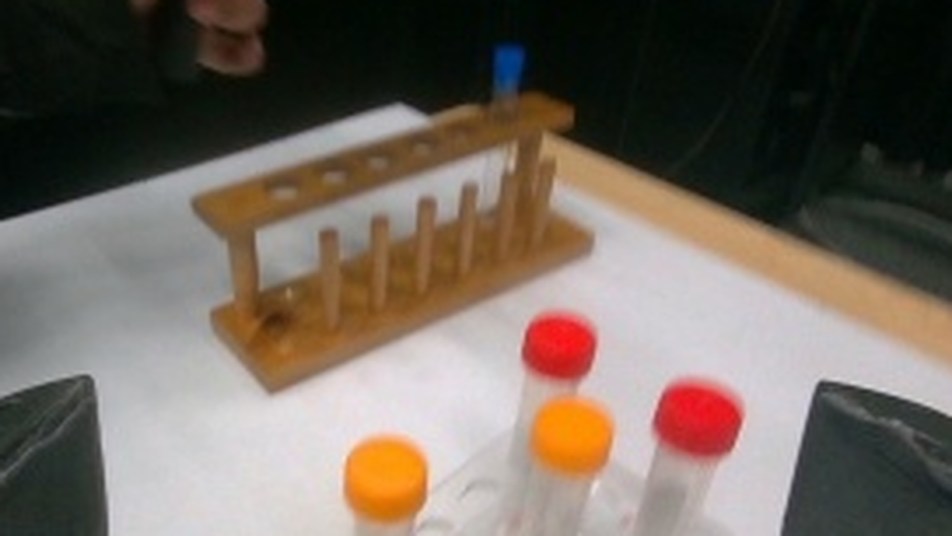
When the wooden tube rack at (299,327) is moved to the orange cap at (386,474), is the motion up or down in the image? down
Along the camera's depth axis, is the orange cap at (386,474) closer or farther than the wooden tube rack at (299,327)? closer
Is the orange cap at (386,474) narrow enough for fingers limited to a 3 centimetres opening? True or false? true
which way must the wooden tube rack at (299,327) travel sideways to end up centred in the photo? right
